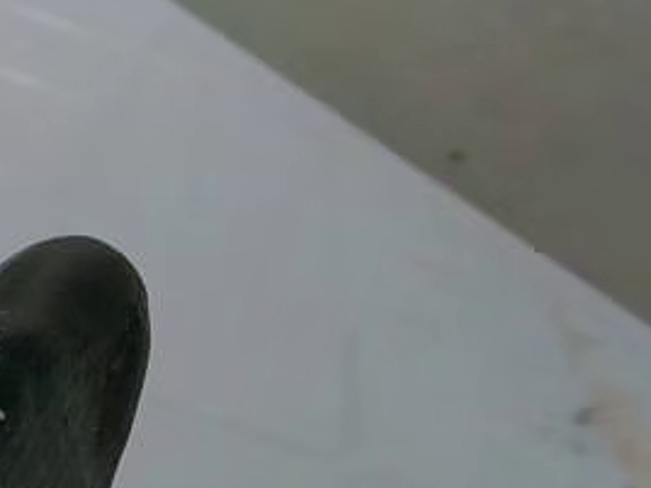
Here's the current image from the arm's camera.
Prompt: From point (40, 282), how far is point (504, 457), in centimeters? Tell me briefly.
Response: roughly 26.5 centimetres

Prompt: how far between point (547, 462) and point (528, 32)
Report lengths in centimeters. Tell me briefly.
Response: approx 51.9 centimetres

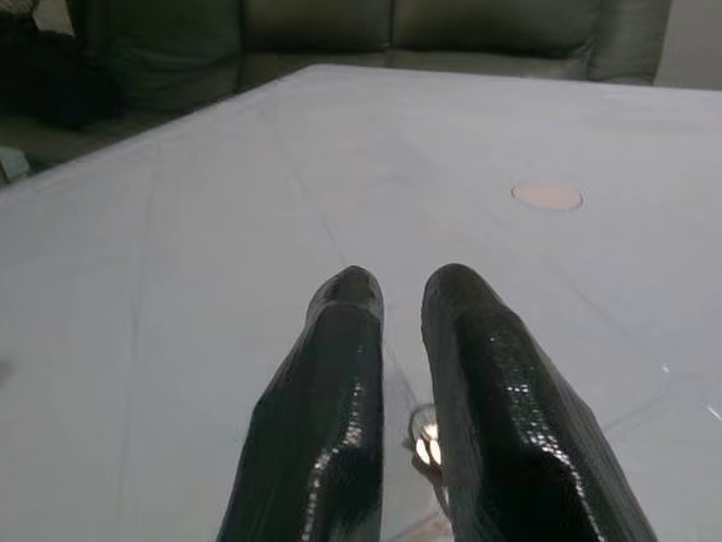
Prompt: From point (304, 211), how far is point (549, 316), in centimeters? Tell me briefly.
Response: roughly 17.4 centimetres

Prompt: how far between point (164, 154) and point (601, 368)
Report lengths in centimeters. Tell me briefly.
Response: approx 38.5 centimetres

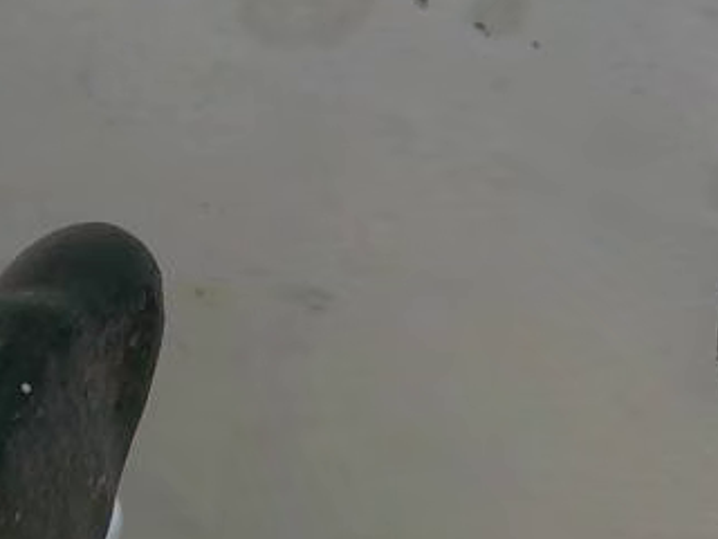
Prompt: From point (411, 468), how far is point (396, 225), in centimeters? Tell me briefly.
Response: roughly 15.4 centimetres

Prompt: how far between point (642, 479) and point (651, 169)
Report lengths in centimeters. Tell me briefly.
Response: approx 17.6 centimetres

